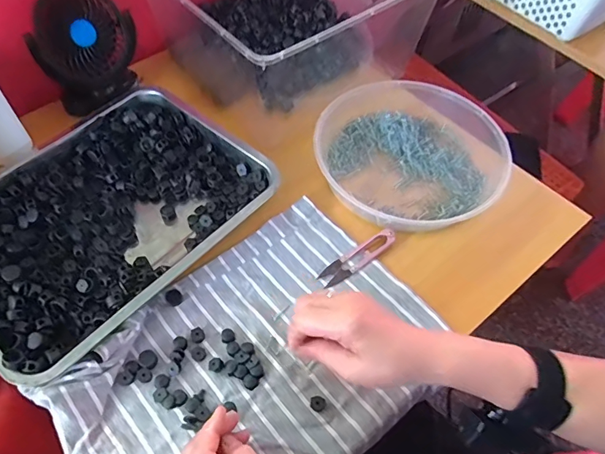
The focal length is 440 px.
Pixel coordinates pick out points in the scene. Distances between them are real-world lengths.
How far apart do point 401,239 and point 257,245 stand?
0.549 feet

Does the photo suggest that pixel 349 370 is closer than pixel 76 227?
Yes

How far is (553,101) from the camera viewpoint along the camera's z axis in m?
1.388

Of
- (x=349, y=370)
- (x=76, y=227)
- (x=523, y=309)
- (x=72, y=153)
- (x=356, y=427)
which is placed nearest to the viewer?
(x=349, y=370)

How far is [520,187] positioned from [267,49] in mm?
392

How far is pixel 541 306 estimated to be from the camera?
1.067 meters

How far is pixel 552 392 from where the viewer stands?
1.122 feet

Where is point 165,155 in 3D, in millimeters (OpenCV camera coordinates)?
(-171, -86, 549)

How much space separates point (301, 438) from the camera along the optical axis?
0.381 m

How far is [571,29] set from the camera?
2.594 ft

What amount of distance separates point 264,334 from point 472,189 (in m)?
0.308

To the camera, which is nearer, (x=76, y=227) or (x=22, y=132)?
(x=76, y=227)

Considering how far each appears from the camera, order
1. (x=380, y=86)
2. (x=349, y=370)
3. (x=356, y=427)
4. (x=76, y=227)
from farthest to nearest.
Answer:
1. (x=380, y=86)
2. (x=76, y=227)
3. (x=356, y=427)
4. (x=349, y=370)

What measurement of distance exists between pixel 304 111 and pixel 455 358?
39.4 cm

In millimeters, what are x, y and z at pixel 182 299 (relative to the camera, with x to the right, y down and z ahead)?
(-128, 77, 452)

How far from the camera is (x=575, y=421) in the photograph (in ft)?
1.137

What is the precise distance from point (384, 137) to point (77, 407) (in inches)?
18.32

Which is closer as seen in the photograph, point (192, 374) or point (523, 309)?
point (192, 374)

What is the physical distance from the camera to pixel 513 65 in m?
1.428

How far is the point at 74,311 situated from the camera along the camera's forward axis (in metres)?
0.419

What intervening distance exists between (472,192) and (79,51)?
508 mm

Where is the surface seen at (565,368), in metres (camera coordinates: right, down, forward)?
(0.204, 0.112, 0.347)

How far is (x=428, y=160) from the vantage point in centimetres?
57.4
